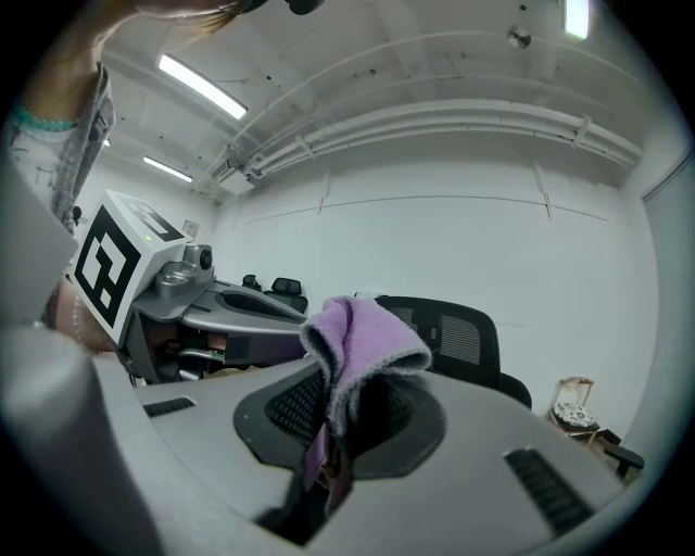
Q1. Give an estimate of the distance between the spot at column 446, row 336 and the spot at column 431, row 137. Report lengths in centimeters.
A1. Roughly 223.3cm.

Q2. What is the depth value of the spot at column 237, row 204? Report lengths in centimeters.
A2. Roughly 322.6cm.

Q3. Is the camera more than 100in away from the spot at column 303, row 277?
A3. No.

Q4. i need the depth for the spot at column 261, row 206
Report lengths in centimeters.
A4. Roughly 265.4cm.

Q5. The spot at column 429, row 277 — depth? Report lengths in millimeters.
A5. Roughly 1268mm.

